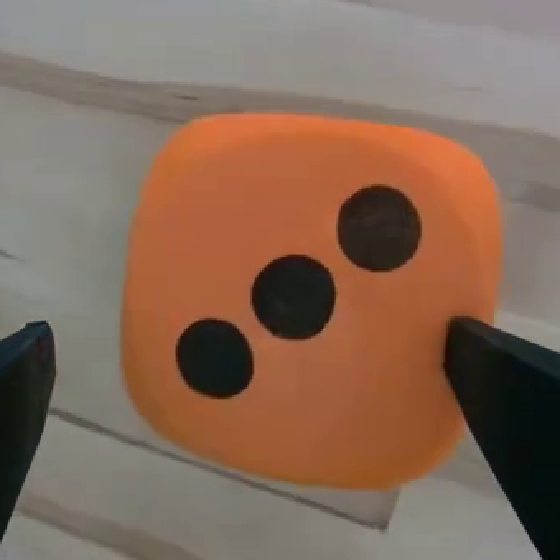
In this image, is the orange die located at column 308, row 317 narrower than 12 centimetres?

yep

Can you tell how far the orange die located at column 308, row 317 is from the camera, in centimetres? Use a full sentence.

The estimated depth of the orange die located at column 308, row 317 from the camera is 11.3 centimetres.

